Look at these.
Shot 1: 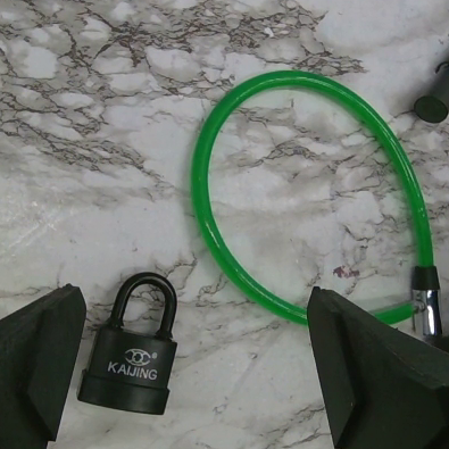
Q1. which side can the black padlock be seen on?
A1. left

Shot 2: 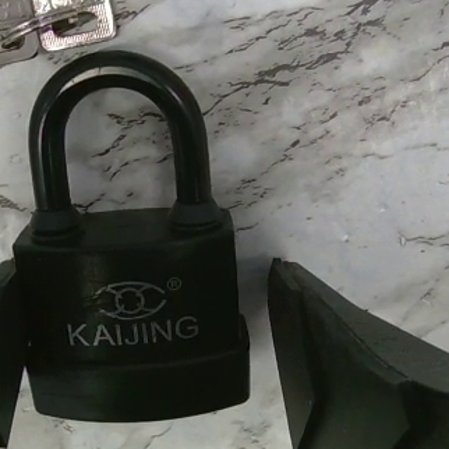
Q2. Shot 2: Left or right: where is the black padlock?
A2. left

